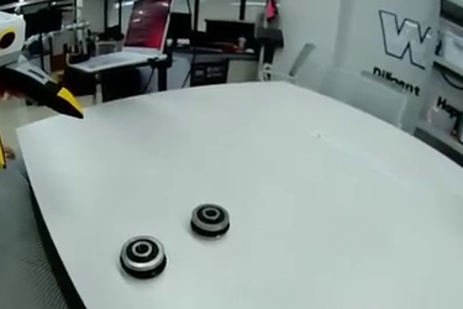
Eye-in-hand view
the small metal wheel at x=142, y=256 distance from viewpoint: 23.1cm
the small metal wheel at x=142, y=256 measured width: 4.3cm
